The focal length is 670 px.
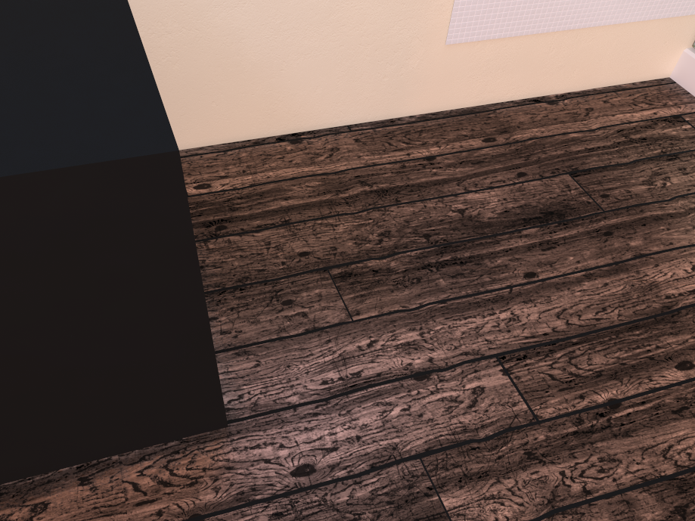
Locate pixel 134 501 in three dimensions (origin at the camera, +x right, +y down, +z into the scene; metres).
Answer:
(-0.44, 0.50, 1.36)

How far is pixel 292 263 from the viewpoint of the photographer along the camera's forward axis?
1.86 m

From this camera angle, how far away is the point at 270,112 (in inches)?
87.1

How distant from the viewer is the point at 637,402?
160 cm

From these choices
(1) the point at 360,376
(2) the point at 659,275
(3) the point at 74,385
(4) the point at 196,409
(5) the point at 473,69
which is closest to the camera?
(3) the point at 74,385

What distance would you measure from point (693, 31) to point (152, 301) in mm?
2407

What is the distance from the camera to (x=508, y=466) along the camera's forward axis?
147 cm

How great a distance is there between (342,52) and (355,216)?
541 millimetres

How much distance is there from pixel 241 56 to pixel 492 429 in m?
1.29

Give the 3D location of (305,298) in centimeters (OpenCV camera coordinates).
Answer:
(-11, 10, 177)

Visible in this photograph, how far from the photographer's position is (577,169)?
225cm

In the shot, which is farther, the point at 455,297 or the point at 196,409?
the point at 455,297

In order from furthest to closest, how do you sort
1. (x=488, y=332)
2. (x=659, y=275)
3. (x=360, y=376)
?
1. (x=659, y=275)
2. (x=488, y=332)
3. (x=360, y=376)

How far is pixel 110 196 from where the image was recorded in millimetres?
874

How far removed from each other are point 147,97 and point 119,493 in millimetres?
854

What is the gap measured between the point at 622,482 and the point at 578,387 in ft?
0.81

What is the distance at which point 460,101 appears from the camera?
2462 mm

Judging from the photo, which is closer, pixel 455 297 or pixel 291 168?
pixel 455 297

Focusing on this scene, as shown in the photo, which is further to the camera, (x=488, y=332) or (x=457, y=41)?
(x=457, y=41)

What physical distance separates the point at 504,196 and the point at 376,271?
0.54 meters

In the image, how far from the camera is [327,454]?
1460 millimetres

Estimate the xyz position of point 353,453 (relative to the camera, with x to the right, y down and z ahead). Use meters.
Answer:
(0.01, 0.43, 1.47)

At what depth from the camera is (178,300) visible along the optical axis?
42.6 inches
